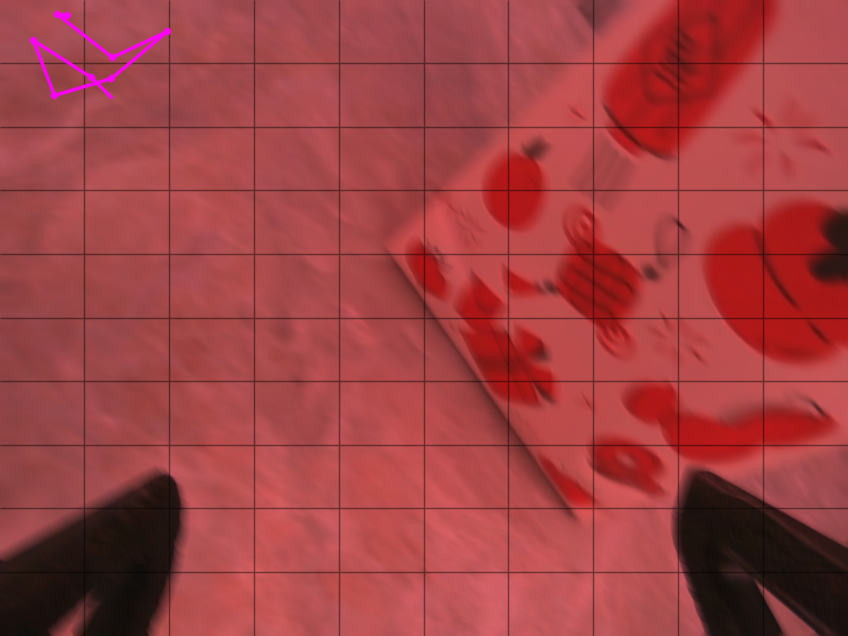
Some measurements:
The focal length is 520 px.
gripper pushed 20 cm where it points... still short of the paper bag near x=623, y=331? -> No
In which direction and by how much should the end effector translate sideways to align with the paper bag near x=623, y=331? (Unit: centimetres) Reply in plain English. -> I need to move sideways to line up with the paper bag near x=623, y=331, and the move is 8.7 cm right.
